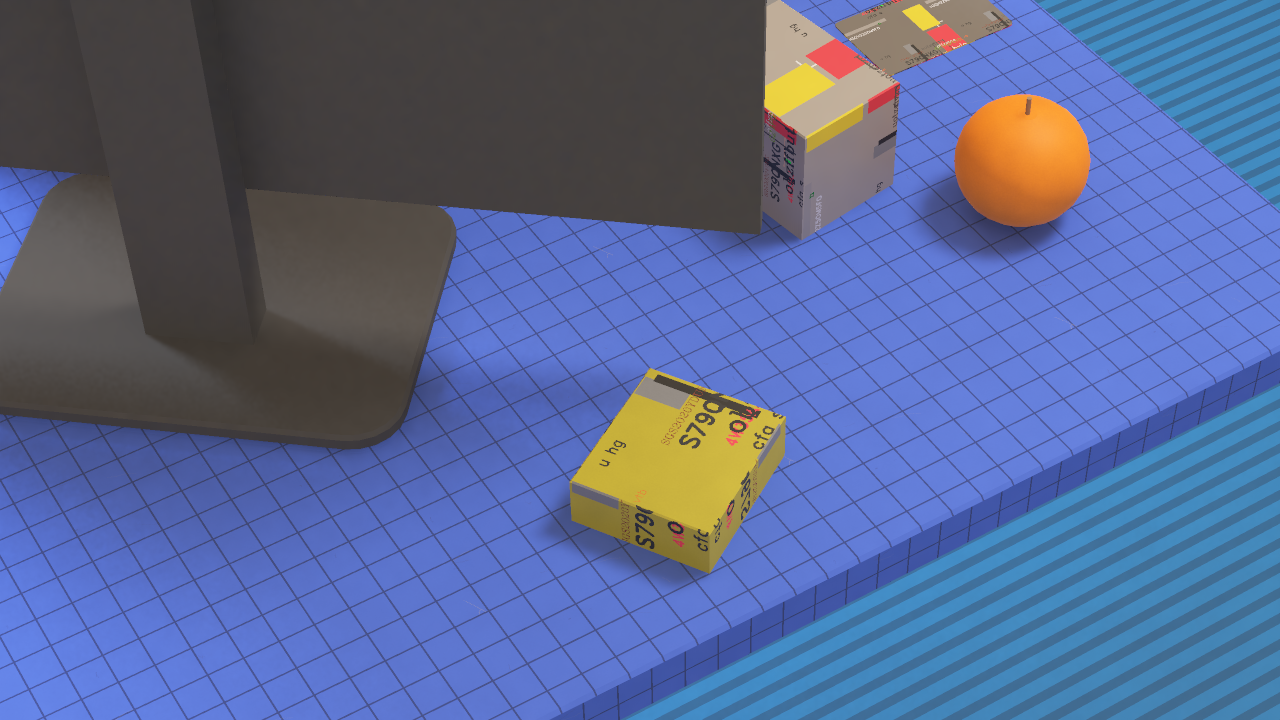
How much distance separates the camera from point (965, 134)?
1297 millimetres

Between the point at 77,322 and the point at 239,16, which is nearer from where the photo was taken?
the point at 239,16

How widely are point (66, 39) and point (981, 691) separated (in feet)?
3.69

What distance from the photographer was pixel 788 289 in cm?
129.0

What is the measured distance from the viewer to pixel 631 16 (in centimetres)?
110.6

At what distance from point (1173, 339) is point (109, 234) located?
541 mm

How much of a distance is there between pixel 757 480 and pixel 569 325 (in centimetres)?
14.7

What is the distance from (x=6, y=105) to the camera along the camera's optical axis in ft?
3.94

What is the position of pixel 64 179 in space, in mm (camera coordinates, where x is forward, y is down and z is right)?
(1343, -95, -302)

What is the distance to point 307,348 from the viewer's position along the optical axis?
49.36 inches

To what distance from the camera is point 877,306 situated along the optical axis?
128.0 cm

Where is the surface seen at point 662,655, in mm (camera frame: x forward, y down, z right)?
(1132, 131, 10)

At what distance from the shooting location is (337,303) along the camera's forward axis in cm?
127.5

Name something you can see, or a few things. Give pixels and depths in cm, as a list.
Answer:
- box [678,469]: 116.9 cm

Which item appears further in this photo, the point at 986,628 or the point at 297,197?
the point at 986,628

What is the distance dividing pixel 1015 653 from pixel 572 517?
3.217 feet

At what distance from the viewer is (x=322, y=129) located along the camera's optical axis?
1.18m

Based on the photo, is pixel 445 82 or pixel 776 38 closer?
pixel 445 82
